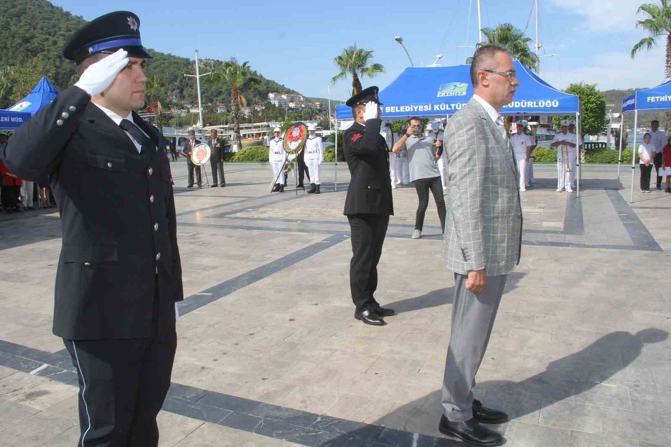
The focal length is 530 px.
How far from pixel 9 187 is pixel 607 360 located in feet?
42.4

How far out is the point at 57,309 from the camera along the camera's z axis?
6.34 feet

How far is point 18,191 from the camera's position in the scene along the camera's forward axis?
1259cm

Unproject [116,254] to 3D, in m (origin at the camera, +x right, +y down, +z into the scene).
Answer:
(-0.79, 0.11, 1.92)

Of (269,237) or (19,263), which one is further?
(269,237)

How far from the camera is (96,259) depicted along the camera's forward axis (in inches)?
74.4

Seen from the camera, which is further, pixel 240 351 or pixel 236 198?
pixel 236 198

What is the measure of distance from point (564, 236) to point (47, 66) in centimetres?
5499

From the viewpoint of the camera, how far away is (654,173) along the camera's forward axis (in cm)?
1497

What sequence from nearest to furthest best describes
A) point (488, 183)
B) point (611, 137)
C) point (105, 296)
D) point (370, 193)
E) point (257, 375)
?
point (105, 296) < point (488, 183) < point (257, 375) < point (370, 193) < point (611, 137)

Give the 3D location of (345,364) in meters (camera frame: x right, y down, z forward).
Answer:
(0.07, 1.04, 3.92)

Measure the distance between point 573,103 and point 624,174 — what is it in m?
7.42

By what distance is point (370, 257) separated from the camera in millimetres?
4738

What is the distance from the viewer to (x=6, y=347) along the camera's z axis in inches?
174

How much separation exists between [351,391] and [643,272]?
4.36 m

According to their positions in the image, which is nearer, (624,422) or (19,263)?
(624,422)

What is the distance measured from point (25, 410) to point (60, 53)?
94.4 inches

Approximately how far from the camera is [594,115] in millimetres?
30672

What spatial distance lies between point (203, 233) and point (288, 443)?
6770 mm

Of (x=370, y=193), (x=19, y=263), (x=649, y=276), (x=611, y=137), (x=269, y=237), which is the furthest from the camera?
(x=611, y=137)

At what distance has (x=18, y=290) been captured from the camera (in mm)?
6082

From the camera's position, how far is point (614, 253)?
711 centimetres

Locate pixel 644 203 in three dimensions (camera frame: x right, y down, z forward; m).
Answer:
(6.63, -0.44, 11.42)
